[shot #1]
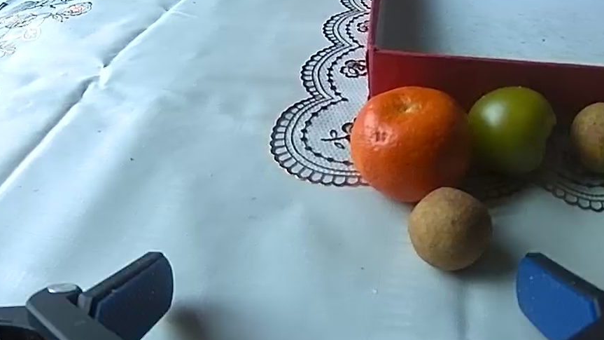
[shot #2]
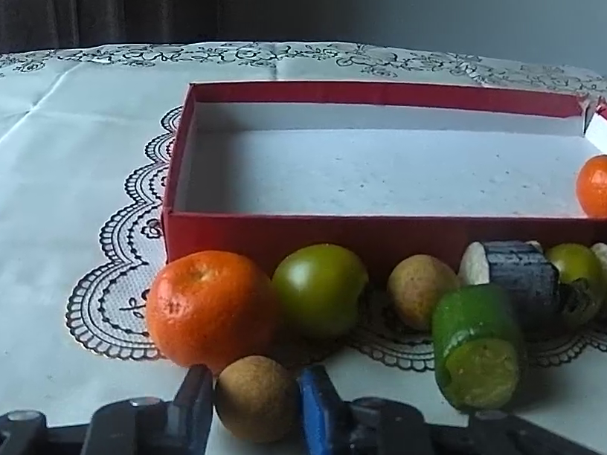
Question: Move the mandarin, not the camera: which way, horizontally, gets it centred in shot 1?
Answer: left

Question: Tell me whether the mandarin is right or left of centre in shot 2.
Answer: left

